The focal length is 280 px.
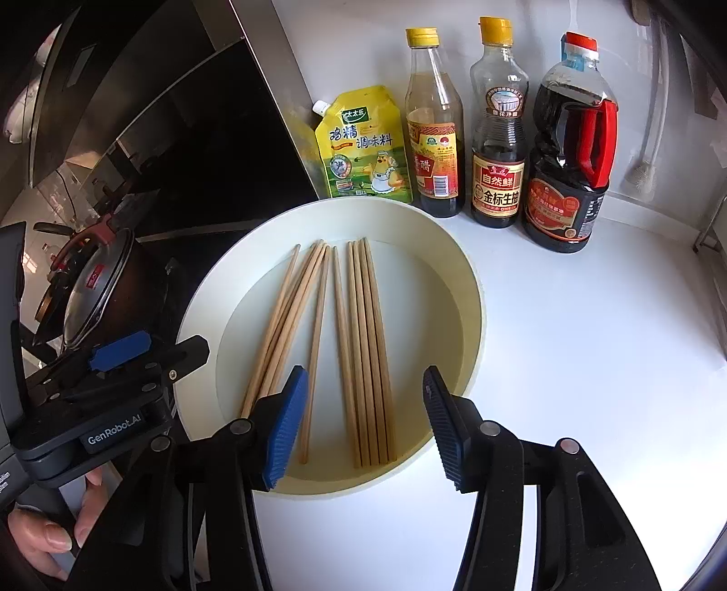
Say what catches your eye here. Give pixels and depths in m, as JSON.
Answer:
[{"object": "yellow seasoning pouch", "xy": [363, 145], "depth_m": 0.340}, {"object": "wooden chopsticks", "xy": [368, 345], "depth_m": 0.251}, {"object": "looser fan", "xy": [286, 328], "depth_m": 0.276}]

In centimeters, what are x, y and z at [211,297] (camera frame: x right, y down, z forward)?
(-17.7, -1.4, 28.8)

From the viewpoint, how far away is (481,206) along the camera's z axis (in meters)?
0.31

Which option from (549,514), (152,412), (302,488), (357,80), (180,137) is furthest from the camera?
(180,137)

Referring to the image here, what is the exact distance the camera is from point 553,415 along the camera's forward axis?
19.7cm

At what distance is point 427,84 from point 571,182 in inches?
7.02

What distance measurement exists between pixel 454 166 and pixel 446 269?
133mm

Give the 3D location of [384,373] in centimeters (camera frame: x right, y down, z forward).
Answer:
(1.7, 5.4, 23.2)

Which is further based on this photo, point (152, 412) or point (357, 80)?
point (357, 80)

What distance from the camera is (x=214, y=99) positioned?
0.25m

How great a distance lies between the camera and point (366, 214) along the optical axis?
29.5 centimetres

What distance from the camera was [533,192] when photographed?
0.26 metres

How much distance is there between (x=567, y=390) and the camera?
0.20 metres

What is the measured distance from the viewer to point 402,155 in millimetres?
332

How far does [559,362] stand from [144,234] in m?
1.00

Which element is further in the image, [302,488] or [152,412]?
[302,488]

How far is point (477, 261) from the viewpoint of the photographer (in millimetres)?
305

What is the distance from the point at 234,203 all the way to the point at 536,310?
472 mm
